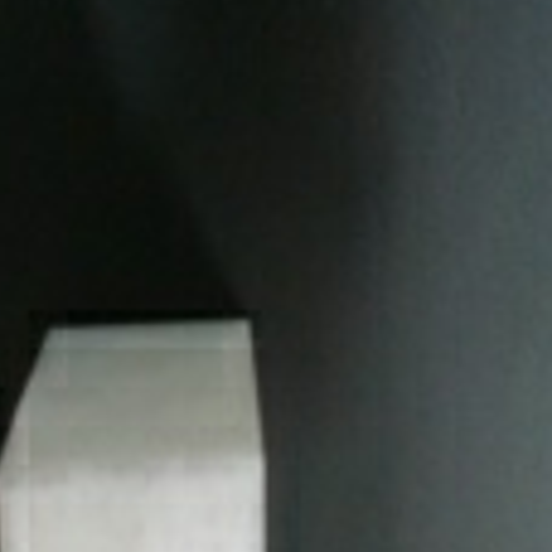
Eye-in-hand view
**i need the depth for pixel 302,288
Use centimetres. Roughly is fine.**
11 cm

**What's the z-distance of pixel 481,244 from the camera (centimetres)? Roughly is fine.**
12 cm

**Pixel 31,341 closer than 6.7 cm to the lens? True or false?**
false

**How far is pixel 549,200 from where the picture was taken (centimetres)? Roughly is fine.**
12 cm

